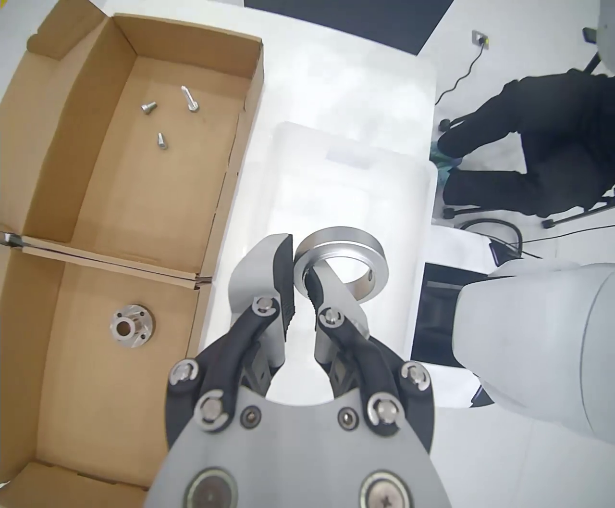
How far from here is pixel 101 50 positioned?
0.274 meters

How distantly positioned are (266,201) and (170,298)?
0.189 meters

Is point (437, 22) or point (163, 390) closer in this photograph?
point (163, 390)

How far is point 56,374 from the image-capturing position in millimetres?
284

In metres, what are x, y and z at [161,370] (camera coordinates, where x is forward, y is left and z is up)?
(0.298, 0.184, -0.150)

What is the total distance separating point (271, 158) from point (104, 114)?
0.803 feet

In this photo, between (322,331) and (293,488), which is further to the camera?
(322,331)

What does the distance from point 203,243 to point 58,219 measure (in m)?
0.185

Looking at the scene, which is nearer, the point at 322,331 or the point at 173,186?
the point at 322,331

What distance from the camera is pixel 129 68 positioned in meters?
0.323

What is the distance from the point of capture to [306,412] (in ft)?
0.201

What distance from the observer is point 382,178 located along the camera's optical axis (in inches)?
14.17

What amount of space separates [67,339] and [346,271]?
0.397 m

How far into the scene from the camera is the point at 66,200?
282 millimetres

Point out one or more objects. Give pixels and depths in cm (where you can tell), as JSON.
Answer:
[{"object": "cardboard box", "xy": [144, 203], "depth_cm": 31.5}, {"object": "metal ring", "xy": [343, 232]}]

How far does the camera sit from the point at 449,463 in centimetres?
100.9

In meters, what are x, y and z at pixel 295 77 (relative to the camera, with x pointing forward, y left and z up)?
(0.356, 0.007, 0.287)

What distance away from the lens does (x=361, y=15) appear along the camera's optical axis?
81.5 centimetres
